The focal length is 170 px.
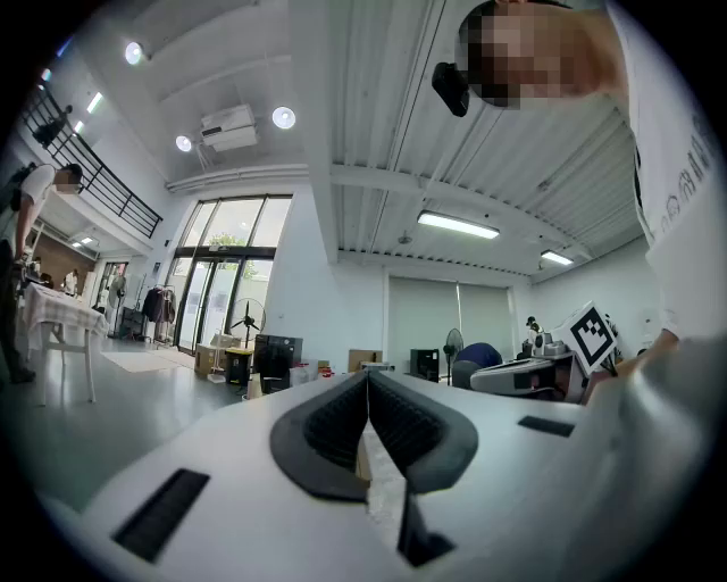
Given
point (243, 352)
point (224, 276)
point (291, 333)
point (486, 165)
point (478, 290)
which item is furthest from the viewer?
point (478, 290)

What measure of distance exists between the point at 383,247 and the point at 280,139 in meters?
4.067

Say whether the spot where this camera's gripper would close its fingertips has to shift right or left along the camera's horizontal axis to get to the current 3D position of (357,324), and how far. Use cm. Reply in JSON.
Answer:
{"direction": "left", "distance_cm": 14.2}

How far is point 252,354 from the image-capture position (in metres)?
2.338

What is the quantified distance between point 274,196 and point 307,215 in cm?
150.9

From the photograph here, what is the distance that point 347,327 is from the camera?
3.026 meters

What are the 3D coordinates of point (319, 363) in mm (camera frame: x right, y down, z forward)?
(-778, 1278, 2794)

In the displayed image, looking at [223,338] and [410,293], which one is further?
[410,293]

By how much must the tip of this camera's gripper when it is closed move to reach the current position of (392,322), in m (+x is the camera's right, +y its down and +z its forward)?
(0.528, 0.578, 3.143)

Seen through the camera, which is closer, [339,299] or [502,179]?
[502,179]

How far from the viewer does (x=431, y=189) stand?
1.583 m

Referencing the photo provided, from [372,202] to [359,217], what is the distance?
0.351 metres

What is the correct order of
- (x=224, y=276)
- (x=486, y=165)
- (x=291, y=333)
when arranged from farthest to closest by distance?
(x=224, y=276), (x=291, y=333), (x=486, y=165)

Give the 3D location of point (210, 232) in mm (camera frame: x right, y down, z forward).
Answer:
(-4088, -1521, 3533)

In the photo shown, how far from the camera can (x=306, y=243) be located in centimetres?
336.2

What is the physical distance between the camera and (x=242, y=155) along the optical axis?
11.702 ft

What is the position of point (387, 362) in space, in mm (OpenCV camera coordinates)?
(421, 1316, 2962)

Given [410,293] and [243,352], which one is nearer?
[243,352]

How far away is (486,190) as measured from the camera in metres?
1.587

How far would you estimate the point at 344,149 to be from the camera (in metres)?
1.379

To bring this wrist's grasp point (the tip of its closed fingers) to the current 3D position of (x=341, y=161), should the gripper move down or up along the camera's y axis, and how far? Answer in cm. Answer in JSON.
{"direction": "up", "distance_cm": 135.9}

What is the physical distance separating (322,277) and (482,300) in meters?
3.695

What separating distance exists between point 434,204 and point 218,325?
4.547m

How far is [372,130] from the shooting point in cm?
119.4

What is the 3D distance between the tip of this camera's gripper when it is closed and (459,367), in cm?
176.6

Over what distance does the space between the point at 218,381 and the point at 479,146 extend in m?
4.280

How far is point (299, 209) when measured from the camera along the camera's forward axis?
11.720ft
